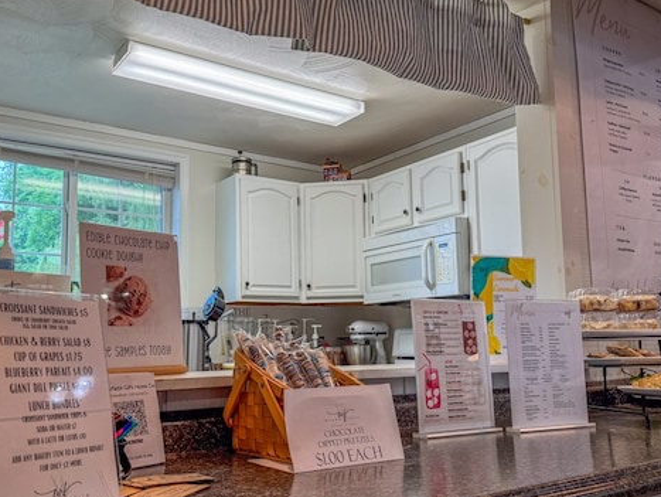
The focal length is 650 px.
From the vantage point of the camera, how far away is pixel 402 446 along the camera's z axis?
120 cm

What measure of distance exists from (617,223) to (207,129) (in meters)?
2.58

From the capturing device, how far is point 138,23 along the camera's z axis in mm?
2727

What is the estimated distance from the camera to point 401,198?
4163 mm

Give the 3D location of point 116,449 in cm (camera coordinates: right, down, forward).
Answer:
(-28, 26, 84)

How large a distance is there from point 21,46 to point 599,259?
102 inches

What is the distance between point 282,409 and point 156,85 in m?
2.67

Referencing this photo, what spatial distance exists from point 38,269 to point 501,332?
286 centimetres

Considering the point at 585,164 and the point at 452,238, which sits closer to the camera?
the point at 585,164

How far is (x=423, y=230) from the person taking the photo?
3854mm

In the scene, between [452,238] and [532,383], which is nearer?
[532,383]

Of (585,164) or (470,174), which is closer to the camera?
(585,164)

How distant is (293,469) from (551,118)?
1.68 m

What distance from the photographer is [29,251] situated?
12.3 feet

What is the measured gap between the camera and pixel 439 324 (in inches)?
55.1

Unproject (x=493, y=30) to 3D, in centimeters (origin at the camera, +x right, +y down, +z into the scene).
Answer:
(54, -72, 220)

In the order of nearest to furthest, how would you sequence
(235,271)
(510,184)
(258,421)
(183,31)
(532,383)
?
(258,421) < (532,383) < (183,31) < (510,184) < (235,271)

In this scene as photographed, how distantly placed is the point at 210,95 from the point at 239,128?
0.78 m

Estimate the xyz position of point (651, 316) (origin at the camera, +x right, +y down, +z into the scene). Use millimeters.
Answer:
(1007, 214, 2064)

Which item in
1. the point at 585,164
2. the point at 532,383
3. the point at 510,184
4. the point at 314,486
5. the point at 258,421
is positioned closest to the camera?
the point at 314,486

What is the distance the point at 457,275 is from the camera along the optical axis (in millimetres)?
3608

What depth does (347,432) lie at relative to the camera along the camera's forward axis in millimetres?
1050

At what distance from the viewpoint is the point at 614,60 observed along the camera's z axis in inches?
97.9
